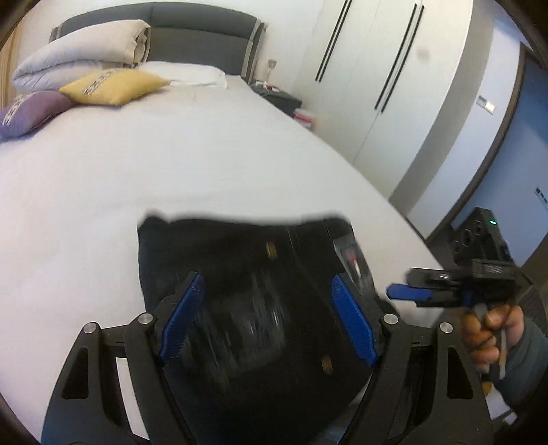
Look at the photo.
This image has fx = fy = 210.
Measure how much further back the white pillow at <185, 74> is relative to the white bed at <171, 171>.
755 mm
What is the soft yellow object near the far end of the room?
It is a cushion lying on the bed.
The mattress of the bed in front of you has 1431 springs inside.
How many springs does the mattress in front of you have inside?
1431 springs
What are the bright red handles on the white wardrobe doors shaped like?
The handles are black, not red; they are long, thin bars.
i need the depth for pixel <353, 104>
1559 mm
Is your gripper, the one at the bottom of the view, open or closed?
It is open.
